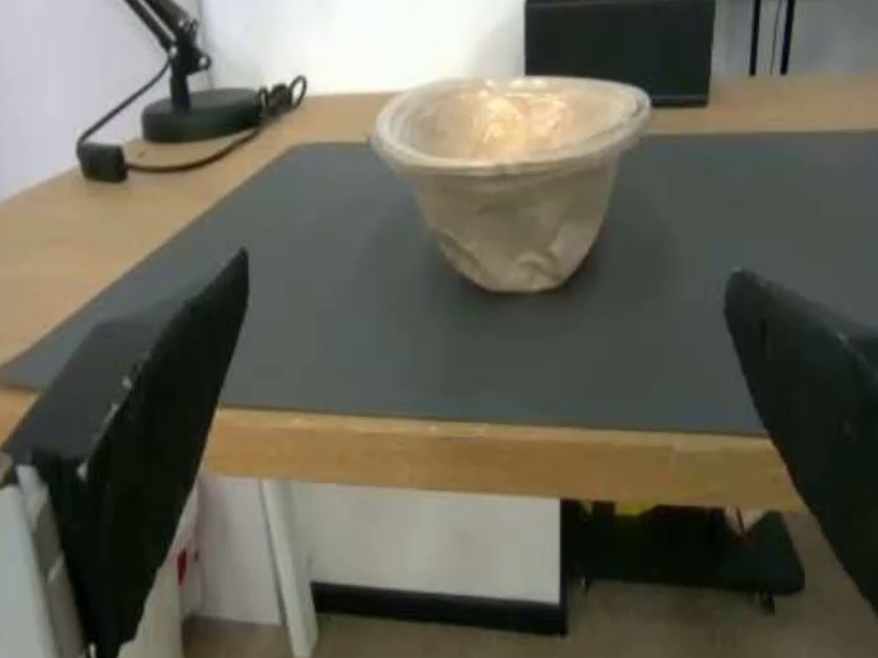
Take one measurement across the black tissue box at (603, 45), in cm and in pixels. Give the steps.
True size ≈ 19.5 cm
Endpoints: (525, 45), (712, 45)
Size in the image = 712 - 525 = 187 px
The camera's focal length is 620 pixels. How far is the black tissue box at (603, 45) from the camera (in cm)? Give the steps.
Distance from the camera = focal length · true size / size in the image = 620 · 19.5 / 187 = 64.7 cm
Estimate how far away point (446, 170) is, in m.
0.268
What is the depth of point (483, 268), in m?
0.320
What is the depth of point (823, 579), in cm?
124.8
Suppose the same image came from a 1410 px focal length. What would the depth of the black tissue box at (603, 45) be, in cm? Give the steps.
Distance from the camera = focal length · true size / size in the image = 1410 · 19.5 / 187 = 147.0 cm
